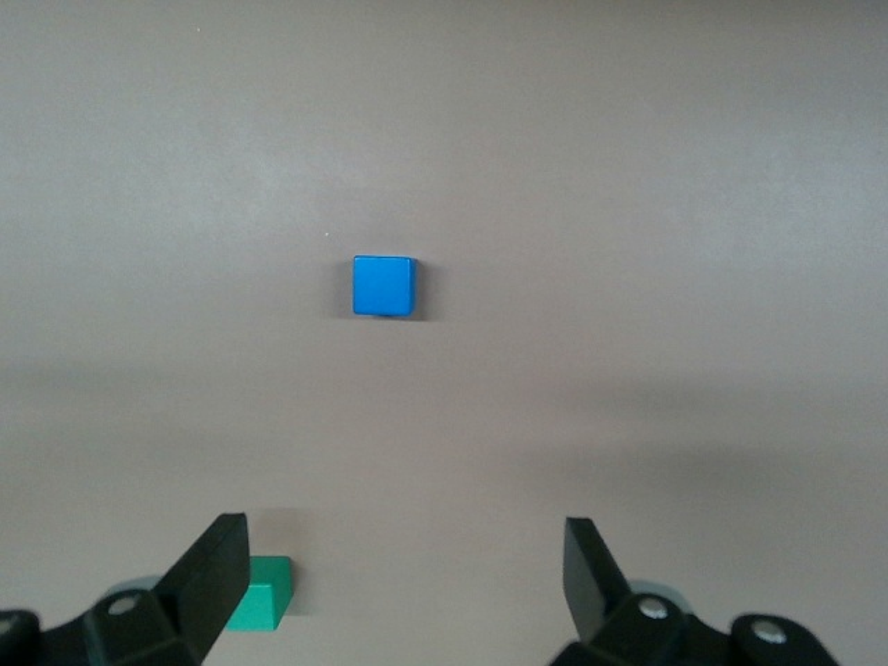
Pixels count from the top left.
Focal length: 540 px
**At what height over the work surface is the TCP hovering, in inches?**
To bring its tips level with the work surface, the hand must descend 13.8in.

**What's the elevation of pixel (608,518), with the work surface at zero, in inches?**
Measured up from the work surface, pixel (608,518) is at 0.0in.

